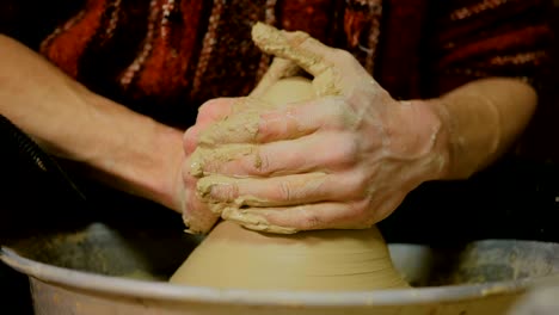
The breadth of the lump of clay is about 0.15 m.
